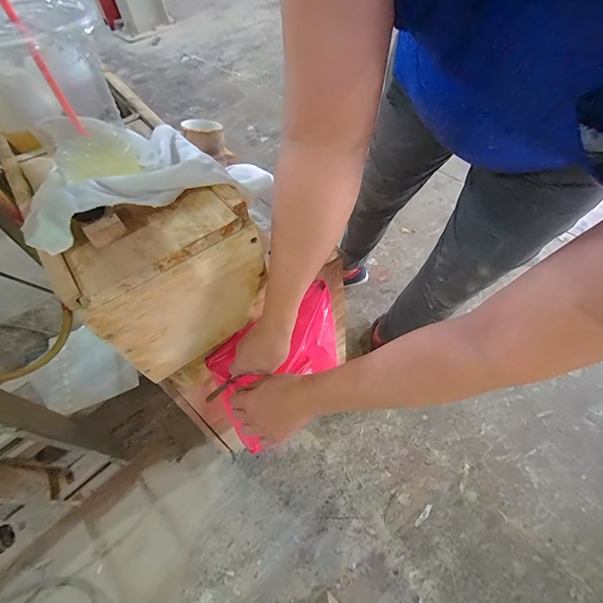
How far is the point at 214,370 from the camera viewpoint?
1.511 feet

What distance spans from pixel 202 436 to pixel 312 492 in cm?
33.7

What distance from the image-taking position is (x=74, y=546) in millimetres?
768

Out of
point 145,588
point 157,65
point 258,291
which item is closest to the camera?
point 258,291

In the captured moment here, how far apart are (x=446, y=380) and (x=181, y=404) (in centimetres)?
40.7

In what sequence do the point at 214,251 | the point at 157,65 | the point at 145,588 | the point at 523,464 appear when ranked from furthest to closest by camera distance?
the point at 157,65, the point at 523,464, the point at 145,588, the point at 214,251

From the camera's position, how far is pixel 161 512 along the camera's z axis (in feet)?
2.650

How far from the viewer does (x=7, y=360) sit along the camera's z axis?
1.031 metres

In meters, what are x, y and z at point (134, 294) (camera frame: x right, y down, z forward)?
(-0.156, -0.006, 0.303)

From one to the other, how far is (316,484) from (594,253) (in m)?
0.835

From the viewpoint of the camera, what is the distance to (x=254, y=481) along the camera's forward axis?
0.844 metres

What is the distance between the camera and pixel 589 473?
2.708 ft

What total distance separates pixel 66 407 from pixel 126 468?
243 mm

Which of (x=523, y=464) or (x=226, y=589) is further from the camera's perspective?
(x=523, y=464)

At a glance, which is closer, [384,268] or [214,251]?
[214,251]

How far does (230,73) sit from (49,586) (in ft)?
8.662

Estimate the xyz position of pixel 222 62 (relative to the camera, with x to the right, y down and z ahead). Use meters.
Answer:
(-0.551, -1.673, 2.261)

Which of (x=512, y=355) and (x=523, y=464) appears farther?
(x=523, y=464)

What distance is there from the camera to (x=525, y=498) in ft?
2.643

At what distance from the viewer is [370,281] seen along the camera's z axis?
1.199 metres

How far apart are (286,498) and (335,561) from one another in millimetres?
174

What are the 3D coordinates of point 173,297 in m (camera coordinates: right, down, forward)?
(-0.132, -0.004, 0.334)

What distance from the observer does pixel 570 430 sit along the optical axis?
881mm
